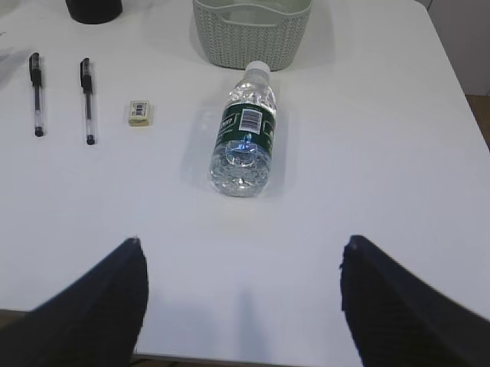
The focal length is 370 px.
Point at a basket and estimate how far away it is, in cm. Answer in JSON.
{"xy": [242, 32], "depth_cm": 45.9}
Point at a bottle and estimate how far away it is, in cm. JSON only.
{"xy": [240, 162], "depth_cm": 35.6}
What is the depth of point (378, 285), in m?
0.092
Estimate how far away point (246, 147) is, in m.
0.361
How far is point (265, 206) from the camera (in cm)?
38.7
